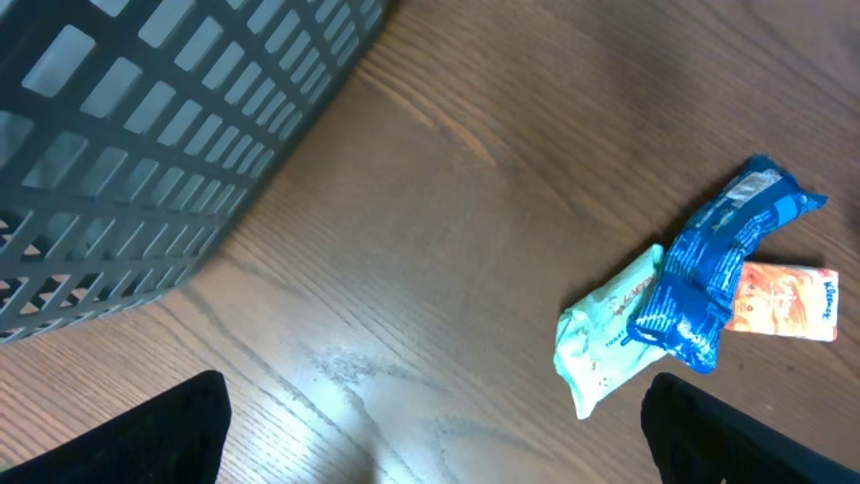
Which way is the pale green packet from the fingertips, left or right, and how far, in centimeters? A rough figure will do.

The arm's lateral step to align the jaws with the pale green packet is 12 centimetres to the right.

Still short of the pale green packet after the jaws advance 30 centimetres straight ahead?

no

